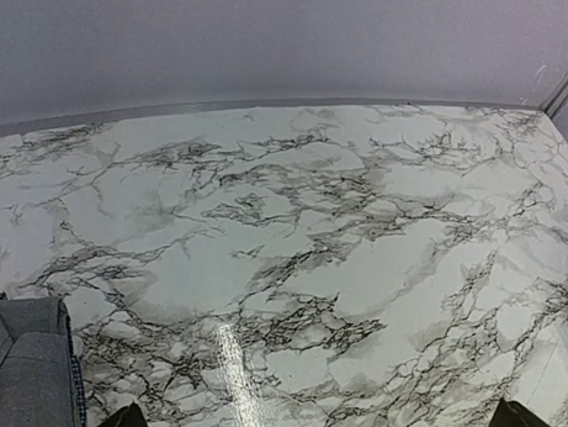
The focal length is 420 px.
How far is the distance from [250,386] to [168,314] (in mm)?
99

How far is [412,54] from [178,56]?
337 millimetres

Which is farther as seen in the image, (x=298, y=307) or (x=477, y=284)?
(x=477, y=284)

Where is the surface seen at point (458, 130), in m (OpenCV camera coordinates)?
(0.277, -0.134, 0.613)

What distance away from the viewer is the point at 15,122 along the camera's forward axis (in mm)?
455

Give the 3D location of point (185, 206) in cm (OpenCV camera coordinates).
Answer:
(-10.5, -0.7, 43.5)

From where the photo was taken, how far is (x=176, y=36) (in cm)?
45.4

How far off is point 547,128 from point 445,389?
0.596m

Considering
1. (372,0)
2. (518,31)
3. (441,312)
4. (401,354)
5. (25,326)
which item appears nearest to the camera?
(25,326)

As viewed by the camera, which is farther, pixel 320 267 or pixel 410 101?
pixel 410 101

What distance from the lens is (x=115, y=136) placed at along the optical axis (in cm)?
47.3

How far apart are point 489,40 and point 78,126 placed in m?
0.620

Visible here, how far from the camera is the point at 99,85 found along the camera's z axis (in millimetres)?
474

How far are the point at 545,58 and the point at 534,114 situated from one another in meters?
0.123

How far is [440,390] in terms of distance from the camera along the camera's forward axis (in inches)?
14.29

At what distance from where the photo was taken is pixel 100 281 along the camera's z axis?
14.48 inches

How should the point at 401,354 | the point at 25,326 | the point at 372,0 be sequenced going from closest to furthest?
the point at 25,326 < the point at 401,354 < the point at 372,0

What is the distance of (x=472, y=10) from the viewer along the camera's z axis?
20.36 inches

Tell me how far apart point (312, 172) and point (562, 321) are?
375 mm

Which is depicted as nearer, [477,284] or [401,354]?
[401,354]

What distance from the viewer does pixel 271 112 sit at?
545 mm

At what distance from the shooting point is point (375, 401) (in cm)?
34.8

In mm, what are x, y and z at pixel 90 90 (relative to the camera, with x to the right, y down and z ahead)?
(-248, -155, 477)
